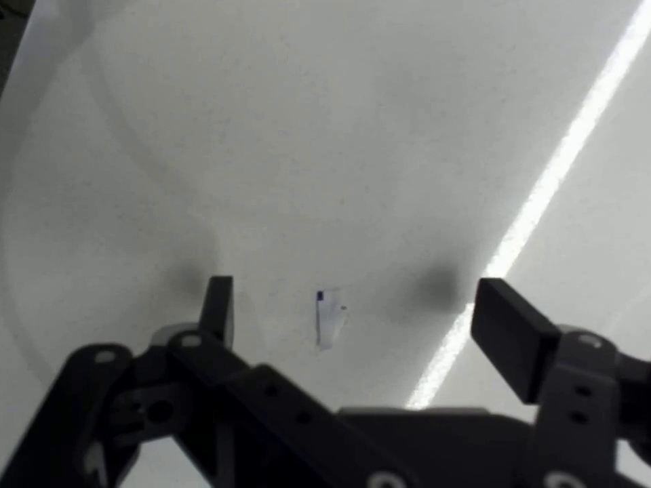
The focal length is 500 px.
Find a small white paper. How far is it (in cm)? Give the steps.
Location: (329, 319)
Endpoints: (331, 289), (331, 348)
Span in pixels = 348 - 289 = 59 px
True span ~ 2.2 cm
Distance from the camera = focal length * true span / span in pixels = 500 * 2.2 / 59 = 18.6 cm
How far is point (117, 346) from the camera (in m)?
0.114
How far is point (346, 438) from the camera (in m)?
0.077
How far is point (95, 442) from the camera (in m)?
0.086
